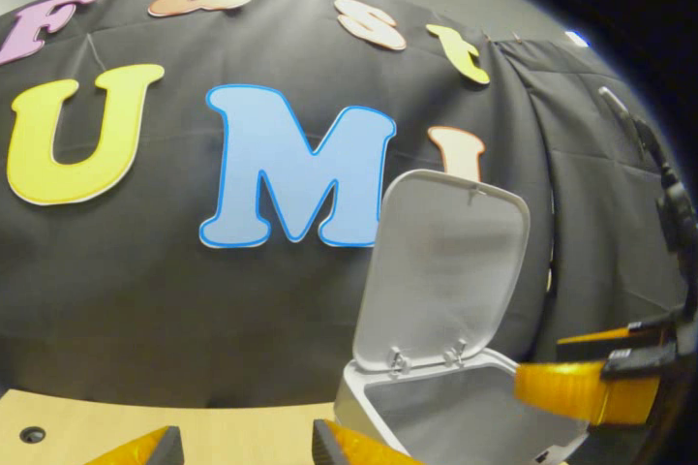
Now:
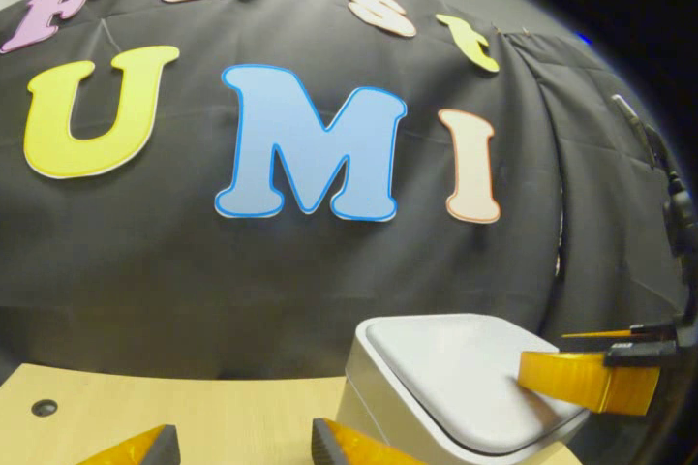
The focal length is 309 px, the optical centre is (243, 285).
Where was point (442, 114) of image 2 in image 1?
[432, 132]
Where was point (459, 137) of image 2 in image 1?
[449, 155]
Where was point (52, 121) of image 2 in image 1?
[35, 143]
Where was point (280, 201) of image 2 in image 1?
[266, 229]
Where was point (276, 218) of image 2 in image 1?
[262, 247]
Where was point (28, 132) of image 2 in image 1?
[11, 154]
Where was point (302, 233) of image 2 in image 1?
[289, 262]
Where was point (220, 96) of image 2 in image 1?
[205, 118]
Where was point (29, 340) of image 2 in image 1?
[15, 367]
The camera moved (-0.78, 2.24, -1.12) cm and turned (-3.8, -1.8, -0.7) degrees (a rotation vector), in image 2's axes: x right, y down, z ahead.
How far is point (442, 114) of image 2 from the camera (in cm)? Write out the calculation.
Same point in image 1: (432, 132)
Lens distortion: too large to triangulate
Depth by eye: about 45.5 cm
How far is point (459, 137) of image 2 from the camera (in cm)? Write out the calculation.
Same point in image 1: (449, 155)
Lens distortion: too large to triangulate
Depth by eye: about 46.9 cm
